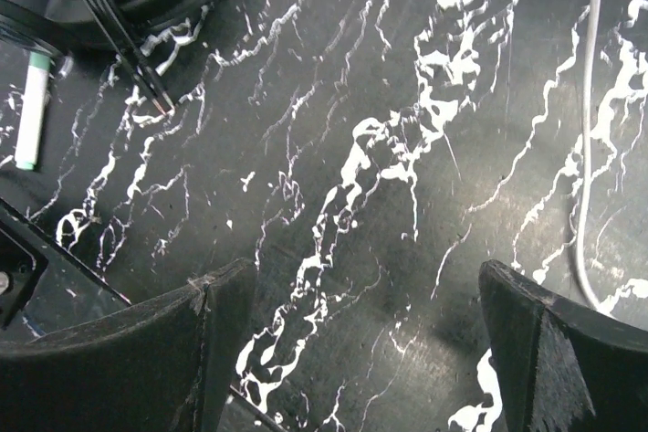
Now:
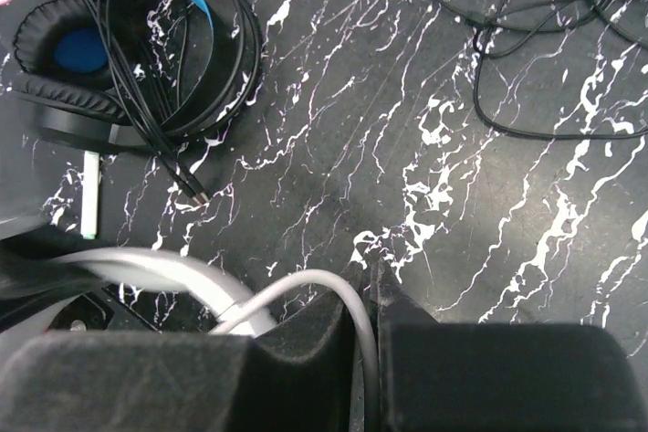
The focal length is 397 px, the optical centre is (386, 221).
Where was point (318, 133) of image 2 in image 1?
[309, 12]
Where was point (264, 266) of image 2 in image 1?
[238, 178]
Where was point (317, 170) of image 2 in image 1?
[307, 54]
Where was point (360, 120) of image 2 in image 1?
out of view
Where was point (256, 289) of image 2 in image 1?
[227, 210]
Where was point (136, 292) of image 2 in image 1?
[77, 231]
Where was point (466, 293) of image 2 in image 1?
[506, 184]
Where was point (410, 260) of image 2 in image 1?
[427, 150]
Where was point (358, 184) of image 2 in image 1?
[358, 63]
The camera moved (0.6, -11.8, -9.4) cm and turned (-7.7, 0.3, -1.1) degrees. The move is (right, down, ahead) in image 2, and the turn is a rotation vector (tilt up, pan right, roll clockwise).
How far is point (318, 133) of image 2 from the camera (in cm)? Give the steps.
In image 1: (309, 12)
Lens distortion: small
Corrected for the turn = (309, 12) rotated by (7.7, -0.3, 1.1) degrees = (305, -64)
Shift in y = -64 - 133 = -197 px
Pixels from centre = -64 - 221 = -285 px
Depth = (focal length * move down - pixels from centre * move ahead) / shift = (397 * (-11.8) - (-285) * (-9.4)) / (-197) = (-4684.6 - 2679) / (-197) = -7363.6 / (-197) = 37.4 cm
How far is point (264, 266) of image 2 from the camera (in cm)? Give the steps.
In image 1: (238, 178)
Lens distortion: small
Corrected for the turn = (238, 178) rotated by (7.7, -0.3, 1.1) degrees = (233, 120)
Shift in y = 120 - 266 = -146 px
Pixels from centre = 120 - 221 = -101 px
Depth = (focal length * move down - pixels from centre * move ahead) / shift = (397 * (-11.8) - (-101) * (-9.4)) / (-146) = (-4684.6 - 949.4) / (-146) = -5634 / (-146) = 38.6 cm
